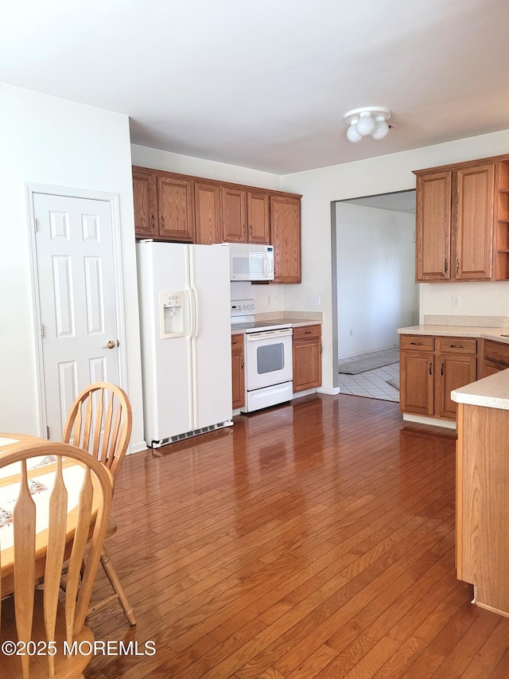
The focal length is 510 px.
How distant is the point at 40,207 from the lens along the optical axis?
11.7 ft

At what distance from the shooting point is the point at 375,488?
3391mm

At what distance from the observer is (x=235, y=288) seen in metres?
5.98

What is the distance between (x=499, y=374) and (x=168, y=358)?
2694mm

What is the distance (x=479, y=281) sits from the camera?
475 cm

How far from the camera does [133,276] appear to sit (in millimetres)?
4191

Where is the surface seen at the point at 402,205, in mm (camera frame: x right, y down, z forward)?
(2696, -2428, 9234)

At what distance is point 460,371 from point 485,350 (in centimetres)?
30

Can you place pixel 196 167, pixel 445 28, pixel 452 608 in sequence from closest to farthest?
pixel 452 608, pixel 445 28, pixel 196 167

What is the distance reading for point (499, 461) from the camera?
2.06 metres

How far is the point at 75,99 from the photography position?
12.0 ft

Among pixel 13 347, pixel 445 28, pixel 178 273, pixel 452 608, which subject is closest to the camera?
pixel 452 608

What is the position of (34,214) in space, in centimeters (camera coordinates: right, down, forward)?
(-153, -87, 354)

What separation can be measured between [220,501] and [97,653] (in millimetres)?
1377

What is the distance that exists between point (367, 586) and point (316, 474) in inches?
53.8

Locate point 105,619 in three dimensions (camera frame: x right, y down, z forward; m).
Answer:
(-0.62, 1.17, 2.13)

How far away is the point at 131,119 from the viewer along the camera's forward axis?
4074 millimetres

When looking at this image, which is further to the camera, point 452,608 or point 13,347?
point 13,347

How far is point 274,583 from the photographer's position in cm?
235

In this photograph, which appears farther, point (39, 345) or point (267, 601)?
point (39, 345)

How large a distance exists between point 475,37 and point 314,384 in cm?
408

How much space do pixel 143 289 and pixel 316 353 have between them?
2614 millimetres

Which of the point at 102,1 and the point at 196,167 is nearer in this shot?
the point at 102,1
